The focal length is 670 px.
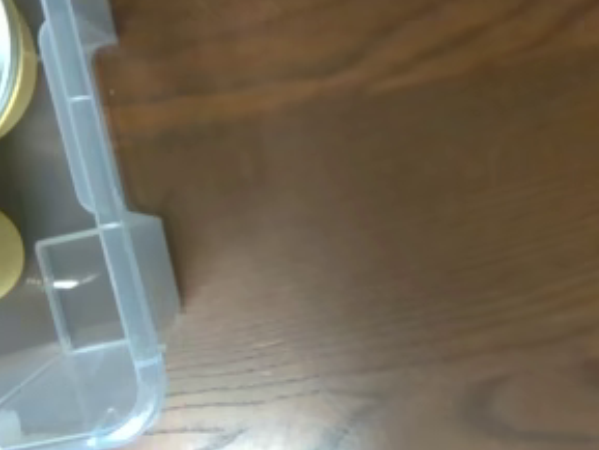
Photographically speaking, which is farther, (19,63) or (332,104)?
(332,104)

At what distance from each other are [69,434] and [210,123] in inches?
7.64

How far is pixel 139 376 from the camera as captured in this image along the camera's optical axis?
0.882 ft

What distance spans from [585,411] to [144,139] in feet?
1.01

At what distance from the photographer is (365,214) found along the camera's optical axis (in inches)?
15.56

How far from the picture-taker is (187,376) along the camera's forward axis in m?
0.41

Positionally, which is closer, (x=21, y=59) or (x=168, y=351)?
(x=21, y=59)

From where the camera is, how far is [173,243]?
40.2 cm

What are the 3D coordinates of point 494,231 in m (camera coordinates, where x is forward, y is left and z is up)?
(0.392, -0.114, -0.004)

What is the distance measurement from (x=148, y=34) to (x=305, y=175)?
12.1 cm

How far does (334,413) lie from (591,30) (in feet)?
0.88

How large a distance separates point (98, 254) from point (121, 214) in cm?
14.2

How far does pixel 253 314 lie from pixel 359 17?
0.598 ft

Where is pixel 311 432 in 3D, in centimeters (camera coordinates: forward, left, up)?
(40.5, -0.8, -12.7)

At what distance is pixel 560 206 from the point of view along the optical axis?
0.39 m

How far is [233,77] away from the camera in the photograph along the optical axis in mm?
393

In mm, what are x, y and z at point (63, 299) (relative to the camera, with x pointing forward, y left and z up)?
(405, 142, -45)

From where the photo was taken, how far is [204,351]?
0.41 meters

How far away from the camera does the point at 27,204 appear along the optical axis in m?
0.40

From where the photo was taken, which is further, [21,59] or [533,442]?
[533,442]

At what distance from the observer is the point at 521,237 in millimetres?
392
